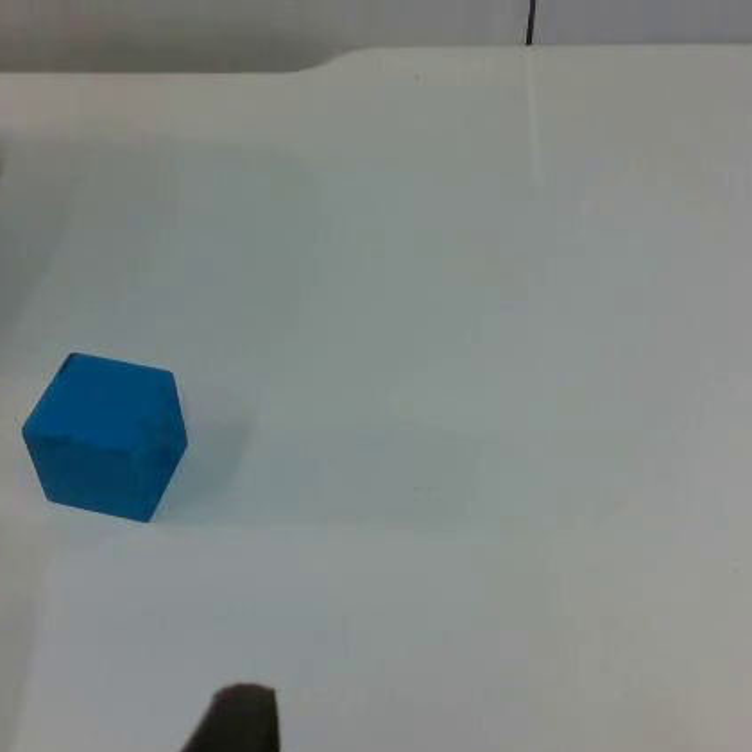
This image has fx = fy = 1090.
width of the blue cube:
2.9 inches
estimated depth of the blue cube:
17.7 inches
